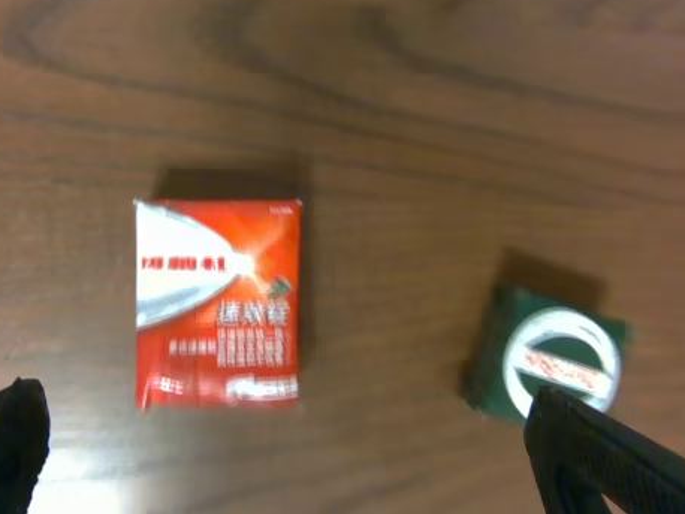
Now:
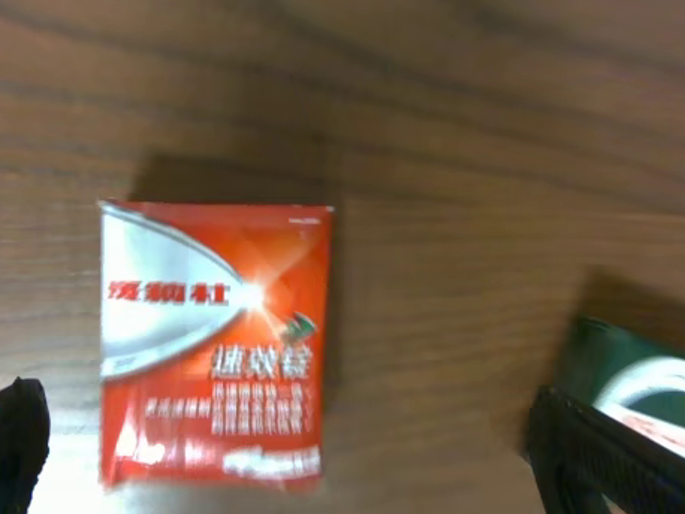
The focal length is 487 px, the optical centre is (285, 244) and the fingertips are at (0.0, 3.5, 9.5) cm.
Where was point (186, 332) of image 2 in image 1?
[198, 291]
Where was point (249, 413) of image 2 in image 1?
[244, 350]
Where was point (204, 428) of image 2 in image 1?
[212, 362]
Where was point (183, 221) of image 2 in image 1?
[194, 212]
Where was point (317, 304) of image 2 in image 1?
[292, 270]
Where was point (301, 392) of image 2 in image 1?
[282, 335]
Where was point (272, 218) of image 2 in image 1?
[259, 209]
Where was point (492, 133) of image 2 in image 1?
[425, 147]
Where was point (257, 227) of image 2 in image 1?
[248, 215]
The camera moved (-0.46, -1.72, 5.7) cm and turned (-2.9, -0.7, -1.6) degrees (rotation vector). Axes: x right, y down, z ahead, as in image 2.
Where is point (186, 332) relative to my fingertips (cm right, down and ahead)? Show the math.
Match in image 1: (198, 291)
Lens distortion: small
Corrected for the turn = (198, 291) rotated by (2.9, 0.7, 1.6) degrees = (203, 264)
Disparity in y = 264 - 332 = -68 px
Pixels from centre = 264 - 244 = 20 px
Depth = (focal length * move down - pixels from centre * move ahead) / disparity = (487 * (-1.72) - 20 * 5.7) / (-68) = (-837.64 - 114) / (-68) = -951.64 / (-68) = 14.0 cm
Right of the camera = (x - centre x) * depth / focal length = (186 - 285) * 14.0 / 487 = -2.8 cm
Down from the camera = (y - centre y) * depth / focal length = (332 - 244) * 14.0 / 487 = 2.5 cm
Offset = (right, down, depth) - fingertips = (-2.8, 2.5, 14.0) - (0.0, 3.5, 9.5) = (-2.8, -1.0, 4.5) cm
Would the fingertips close on that exact spot? no
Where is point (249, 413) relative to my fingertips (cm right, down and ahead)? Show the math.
Match in image 1: (244, 350)
Lens distortion: small
Corrected for the turn = (244, 350) rotated by (2.9, 0.7, 1.6) degrees = (248, 323)
Disparity in y = 323 - 413 = -90 px
Pixels from centre = 323 - 244 = 79 px
Depth = (focal length * move down - pixels from centre * move ahead) / disparity = (487 * (-1.72) - 79 * 5.7) / (-90) = (-837.64 - 450.3) / (-90) = -1287.94 / (-90) = 14.3 cm
Right of the camera = (x - centre x) * depth / focal length = (249 - 285) * 14.3 / 487 = -1.1 cm
Down from the camera = (y - centre y) * depth / focal length = (413 - 244) * 14.3 / 487 = 5.0 cm
Offset = (right, down, depth) - fingertips = (-1.1, 5.0, 14.3) - (0.0, 3.5, 9.5) = (-1.1, 1.5, 4.8) cm
Would the fingertips close on that exact spot? no
